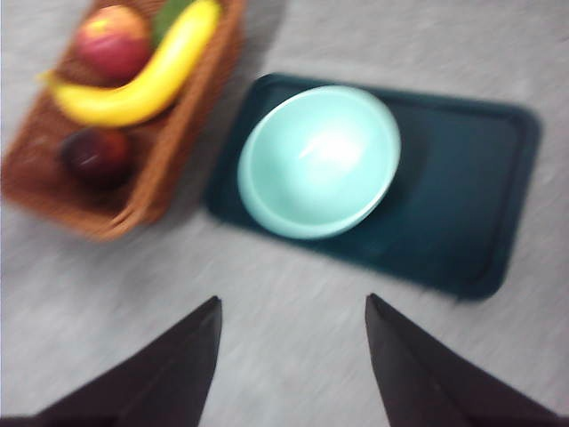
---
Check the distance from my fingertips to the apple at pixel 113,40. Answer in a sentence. The apple at pixel 113,40 is located 0.393 m from the end effector's fingertips.
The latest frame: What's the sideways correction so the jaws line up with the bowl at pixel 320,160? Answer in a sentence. Relative to the jaws, the side-to-side position of the bowl at pixel 320,160 is 0.026 m right.
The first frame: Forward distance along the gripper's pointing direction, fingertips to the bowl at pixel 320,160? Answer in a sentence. Projected onto the approach axis, the distance from the fingertips to the bowl at pixel 320,160 comes to 0.247 m.
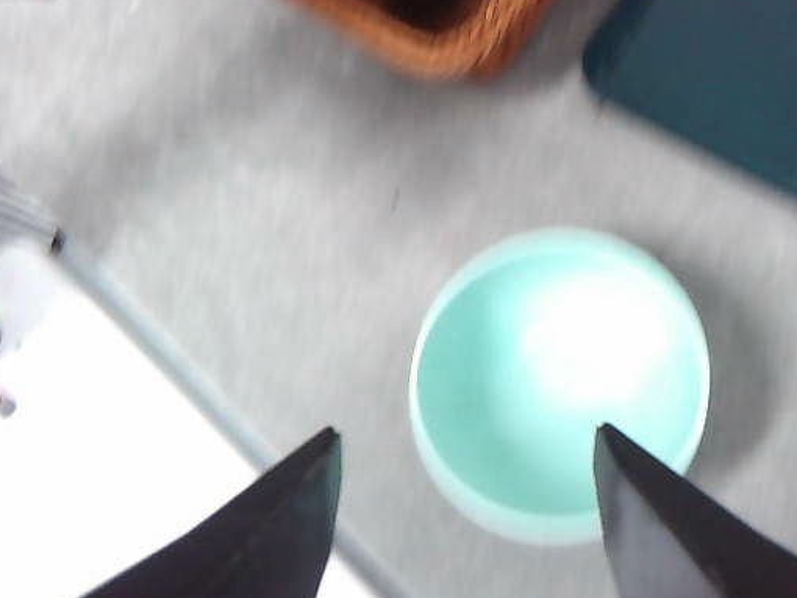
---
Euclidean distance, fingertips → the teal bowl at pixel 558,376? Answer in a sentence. The gap between the jaw tips and the teal bowl at pixel 558,376 is about 0.215 m.
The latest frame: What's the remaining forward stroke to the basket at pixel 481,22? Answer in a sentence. Projected onto the approach axis, the distance from the fingertips to the basket at pixel 481,22 comes to 0.251 m.
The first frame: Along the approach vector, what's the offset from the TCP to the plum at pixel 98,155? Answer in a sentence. Along the tool axis, the plum at pixel 98,155 sits beyond the tool tip by 0.264 m.
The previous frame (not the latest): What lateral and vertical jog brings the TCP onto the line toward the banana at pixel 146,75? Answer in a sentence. For the TCP to aim directly at the banana at pixel 146,75, the required in-plane correction is 0.144 m left and 0.054 m up.
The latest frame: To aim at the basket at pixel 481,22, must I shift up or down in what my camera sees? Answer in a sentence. For pointing at the basket at pixel 481,22, the required shift in the wrist image is up.
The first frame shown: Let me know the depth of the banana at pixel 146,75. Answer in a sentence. The banana at pixel 146,75 appears at a camera distance of 0.400 m.
